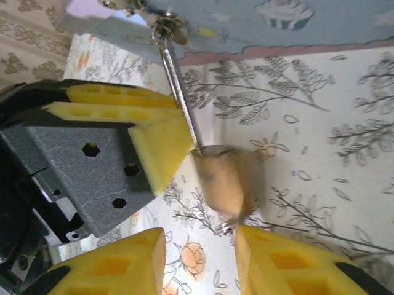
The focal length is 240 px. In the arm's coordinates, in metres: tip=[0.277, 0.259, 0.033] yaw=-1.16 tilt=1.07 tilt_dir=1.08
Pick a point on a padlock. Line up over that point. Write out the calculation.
Padlock: pixel (223, 180)
Where the gripper would land: (233, 236)
Offset right in the image ≈ 0.006 m, after correcting for the viewing angle (in raw pixels, the point is left of the landing spot)
Offset up in the image ≈ 0.022 m
Image right, in the arm's axes = (cos(yaw), sin(yaw)) = (cos(-1.16), sin(-1.16)) = (0.399, -0.917)
Image up, in the arm's axes = (-sin(yaw), cos(yaw)) = (0.917, 0.399)
Move = offset right · image right + offset up · image up = 0.006 · (0.399, -0.917) + 0.022 · (0.917, 0.399) = (0.023, 0.003) m
Goal = tip + move = (0.277, 0.259) + (0.023, 0.003) = (0.300, 0.262) m
Length of the move = √(0.023² + 0.003²) = 0.023 m
Lined up already (within 0.02 m)? 0.023 ≥ 0.02, so no
